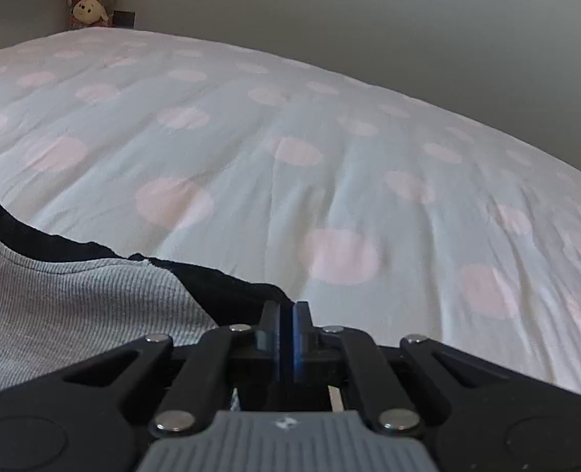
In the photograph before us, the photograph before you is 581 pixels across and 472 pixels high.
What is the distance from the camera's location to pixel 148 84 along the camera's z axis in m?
0.562

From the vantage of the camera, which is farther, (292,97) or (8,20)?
(8,20)

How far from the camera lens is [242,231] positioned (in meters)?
0.335

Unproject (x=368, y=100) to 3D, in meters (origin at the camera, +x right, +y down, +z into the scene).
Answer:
(0.167, -0.289, 0.772)

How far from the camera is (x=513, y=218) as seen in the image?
48.6cm

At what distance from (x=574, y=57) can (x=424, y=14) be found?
75.7 centimetres

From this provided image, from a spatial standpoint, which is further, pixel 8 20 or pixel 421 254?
pixel 8 20

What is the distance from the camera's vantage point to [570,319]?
13.01 inches

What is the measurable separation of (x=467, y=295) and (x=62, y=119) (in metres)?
0.514

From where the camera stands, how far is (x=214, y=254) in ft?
0.996

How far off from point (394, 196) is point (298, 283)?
20.5 centimetres

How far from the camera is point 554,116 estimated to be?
1433mm

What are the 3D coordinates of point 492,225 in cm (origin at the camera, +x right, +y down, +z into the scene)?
(26.2, -1.2, 45.1)

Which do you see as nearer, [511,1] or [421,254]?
[421,254]

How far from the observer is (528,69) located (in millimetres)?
1360

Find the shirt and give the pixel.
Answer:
(14, 299)

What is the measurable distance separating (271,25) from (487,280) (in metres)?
1.580

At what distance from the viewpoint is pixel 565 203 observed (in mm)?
611
